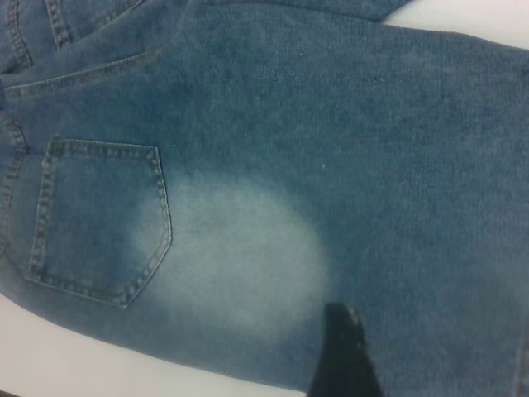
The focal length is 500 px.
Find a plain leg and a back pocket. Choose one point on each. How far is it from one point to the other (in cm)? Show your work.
Plain leg: at (247, 248), depth ~ 33.9 cm
Back pocket: at (100, 215), depth ~ 40.0 cm
Gap across the image ~ 12.0 cm
Depth gap = 40.0 - 33.9 = 6.1 cm
Total distance = sqrt(gap across the image**2 + depth gap**2) = sqrt(12.0**2 + 6.1**2) = 13.5 cm
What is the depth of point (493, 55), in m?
0.285
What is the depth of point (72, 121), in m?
0.420
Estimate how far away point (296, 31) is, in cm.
33.4
